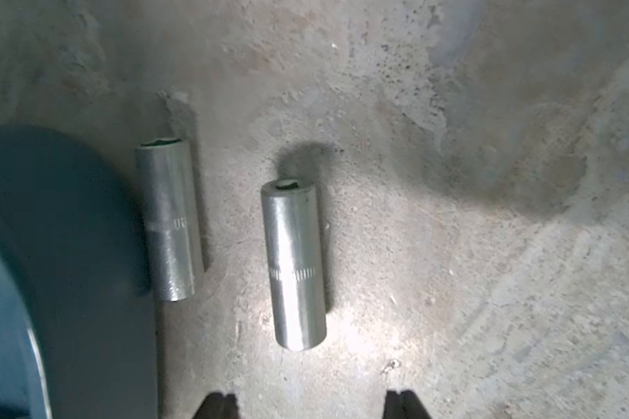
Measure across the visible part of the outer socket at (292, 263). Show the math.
True size ≈ 1.6 cm
Edges: (268, 266), (322, 261)
Size in pixels = √((322 − 268)² + (266 − 261)²) = 54 px
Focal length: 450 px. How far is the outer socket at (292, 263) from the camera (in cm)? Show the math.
Depth = focal length × true size ÷ size in pixels = 450 × 1.6 ÷ 54 = 13.3 cm
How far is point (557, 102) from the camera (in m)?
0.122
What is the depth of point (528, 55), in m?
0.121
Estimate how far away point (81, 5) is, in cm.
14.3
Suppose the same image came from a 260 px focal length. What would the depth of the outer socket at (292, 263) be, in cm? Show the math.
Depth = focal length × true size ÷ size in pixels = 260 × 1.6 ÷ 54 = 7.7 cm
